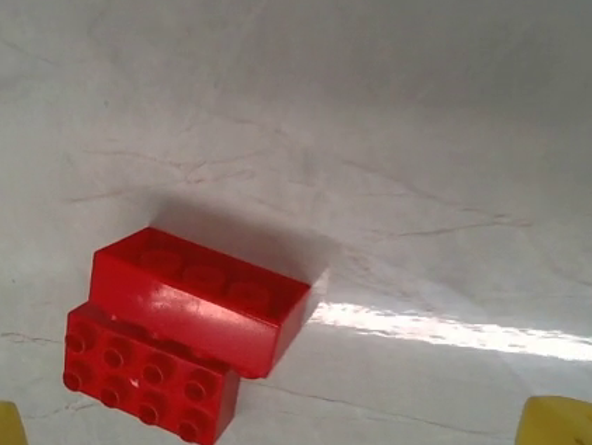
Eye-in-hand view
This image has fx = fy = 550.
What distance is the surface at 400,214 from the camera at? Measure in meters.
I'd say 0.17 meters.
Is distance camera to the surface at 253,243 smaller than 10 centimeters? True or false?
false
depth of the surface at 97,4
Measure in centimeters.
Depth: 18 centimeters.
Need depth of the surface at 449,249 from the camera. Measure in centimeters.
Close to 17 centimeters.
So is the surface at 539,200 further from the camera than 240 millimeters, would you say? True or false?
false
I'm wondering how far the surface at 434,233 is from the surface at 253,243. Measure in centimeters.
Roughly 6 centimeters in a straight line.
